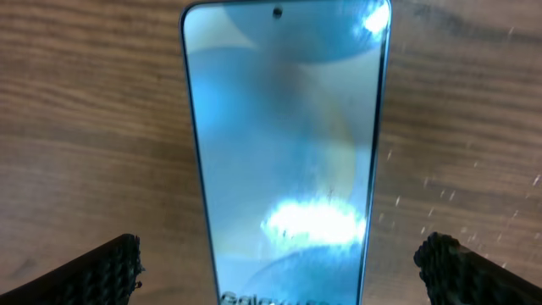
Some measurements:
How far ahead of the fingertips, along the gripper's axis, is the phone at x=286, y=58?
3.7 cm from the fingertips.
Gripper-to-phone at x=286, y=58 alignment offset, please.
Approximately 0.6 cm to the right and 5.9 cm up.
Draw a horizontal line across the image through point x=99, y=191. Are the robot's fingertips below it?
Yes.
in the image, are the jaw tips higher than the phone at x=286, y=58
No.
